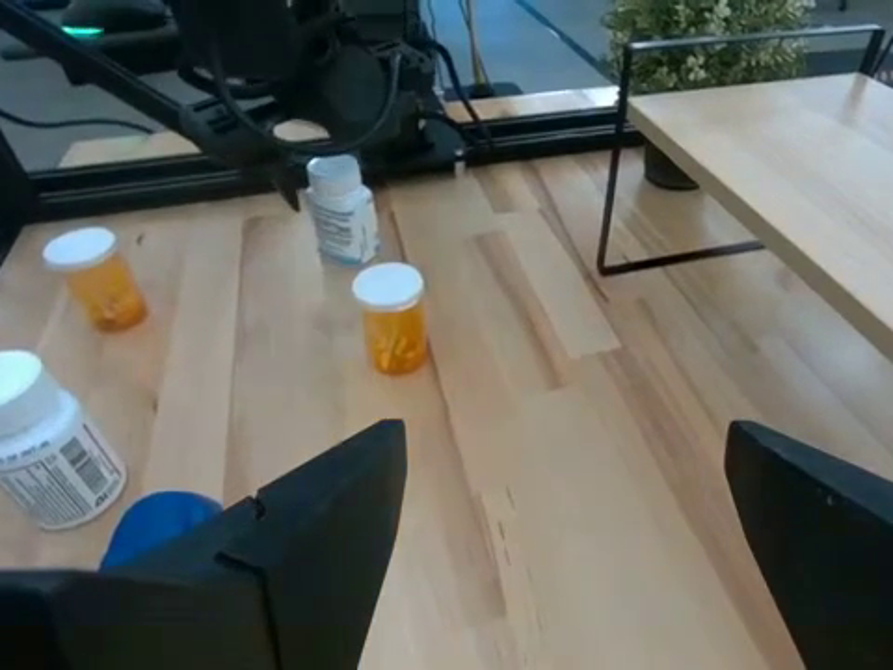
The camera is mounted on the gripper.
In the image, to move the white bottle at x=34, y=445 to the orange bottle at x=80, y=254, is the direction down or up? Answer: Up.
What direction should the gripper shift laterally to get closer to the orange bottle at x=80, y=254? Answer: Left.
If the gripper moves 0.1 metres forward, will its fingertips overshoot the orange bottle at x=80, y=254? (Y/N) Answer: N.
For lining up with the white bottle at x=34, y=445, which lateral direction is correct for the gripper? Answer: Left.
